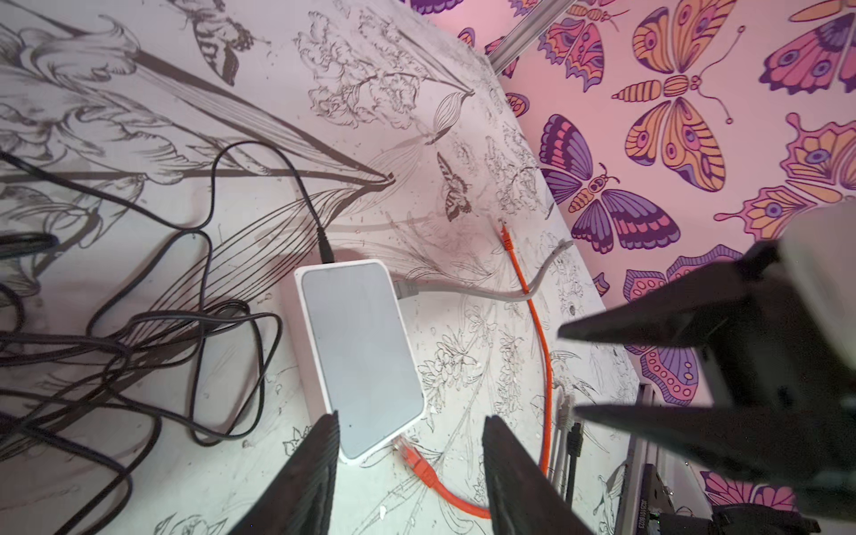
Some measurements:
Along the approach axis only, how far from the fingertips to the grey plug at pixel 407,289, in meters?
0.14 meters
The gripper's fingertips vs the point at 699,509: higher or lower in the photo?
Higher
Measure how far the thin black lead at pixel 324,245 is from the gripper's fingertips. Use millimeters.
134 millimeters
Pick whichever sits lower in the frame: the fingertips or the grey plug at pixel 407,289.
The fingertips
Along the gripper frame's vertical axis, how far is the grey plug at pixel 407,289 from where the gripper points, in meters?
0.04 meters down
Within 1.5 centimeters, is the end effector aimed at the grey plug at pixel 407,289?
No
